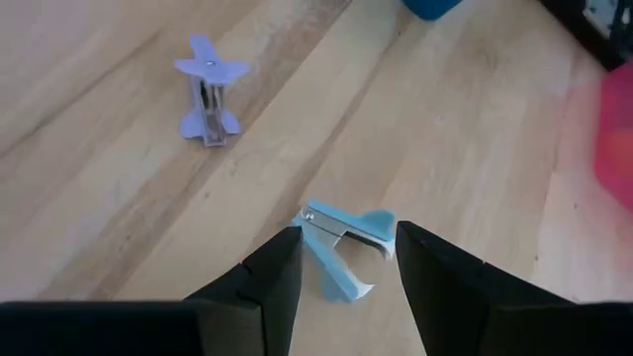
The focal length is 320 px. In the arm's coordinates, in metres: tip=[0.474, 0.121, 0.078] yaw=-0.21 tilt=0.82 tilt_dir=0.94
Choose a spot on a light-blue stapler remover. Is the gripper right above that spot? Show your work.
Light-blue stapler remover: at (326, 222)
Spot straight below the gripper: (282, 260)
Error right in the picture ~ 0.019 m
Error up in the picture ~ 0.019 m
Picture right, in the arm's axes = (cos(yaw), sin(yaw)) = (cos(-0.21), sin(-0.21)) = (0.978, -0.208)
Picture up, in the arm's axes = (-sin(yaw), cos(yaw)) = (0.208, 0.978)
Move = error right * picture right + error up * picture up = 0.019 * (0.978, -0.208) + 0.019 * (0.208, 0.978) = (0.023, 0.015) m
New position = tip + move = (0.474, 0.121) + (0.023, 0.015) = (0.497, 0.136) m
Distance to move = sqrt(0.023**2 + 0.015**2) = 0.027 m
Lined up (within 0.02 m)? 0.027 >= 0.02, so no
